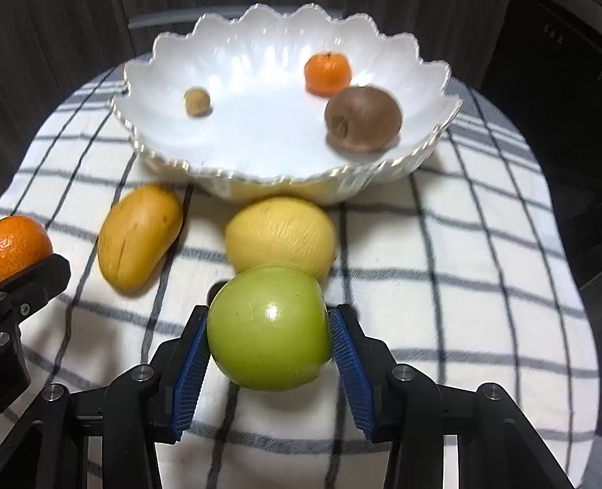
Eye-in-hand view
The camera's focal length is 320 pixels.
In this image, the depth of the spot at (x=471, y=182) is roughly 25 centimetres.
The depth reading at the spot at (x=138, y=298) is 18 centimetres.
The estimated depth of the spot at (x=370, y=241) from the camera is 21 centimetres.
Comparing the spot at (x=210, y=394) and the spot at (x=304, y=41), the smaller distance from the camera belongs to the spot at (x=210, y=394).
